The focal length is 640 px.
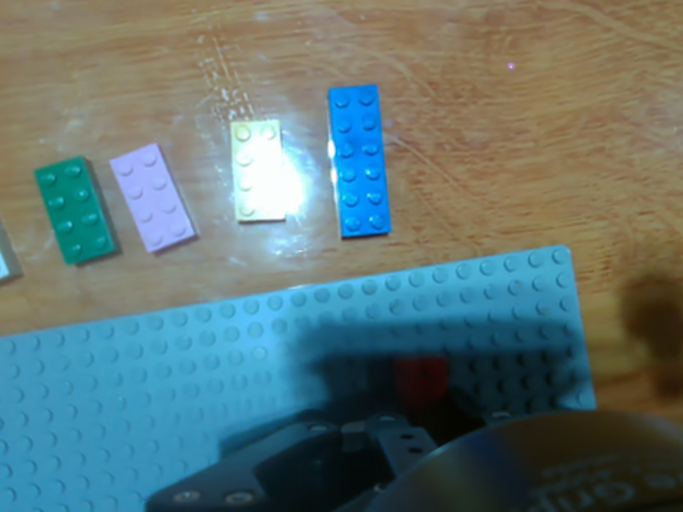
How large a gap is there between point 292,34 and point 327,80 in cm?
1.9

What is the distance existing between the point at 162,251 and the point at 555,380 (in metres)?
0.138

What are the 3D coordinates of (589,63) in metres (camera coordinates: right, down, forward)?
(0.084, -0.065, 0.224)

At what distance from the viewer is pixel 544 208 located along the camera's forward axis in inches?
8.76

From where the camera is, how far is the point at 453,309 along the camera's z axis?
218mm

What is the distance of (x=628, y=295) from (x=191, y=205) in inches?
5.94

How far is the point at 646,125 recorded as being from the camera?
0.225 m

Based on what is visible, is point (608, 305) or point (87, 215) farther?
point (608, 305)

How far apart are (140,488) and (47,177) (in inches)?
4.14

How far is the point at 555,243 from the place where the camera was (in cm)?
22.3

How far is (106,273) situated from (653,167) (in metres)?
0.188

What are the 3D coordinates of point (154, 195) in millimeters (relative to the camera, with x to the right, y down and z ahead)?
(-60, -19, 205)

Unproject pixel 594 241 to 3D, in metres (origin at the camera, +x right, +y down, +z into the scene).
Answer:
(0.086, -0.005, 0.224)

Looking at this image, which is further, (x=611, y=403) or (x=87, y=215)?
(x=611, y=403)

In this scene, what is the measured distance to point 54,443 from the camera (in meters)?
0.207

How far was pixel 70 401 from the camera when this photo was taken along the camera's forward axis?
0.208m

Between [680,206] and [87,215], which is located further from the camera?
[680,206]

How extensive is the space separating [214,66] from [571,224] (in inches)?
5.19

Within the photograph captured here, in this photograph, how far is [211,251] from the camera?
0.214 meters

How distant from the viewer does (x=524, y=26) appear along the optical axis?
0.729 feet

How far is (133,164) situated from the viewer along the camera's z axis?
0.204m
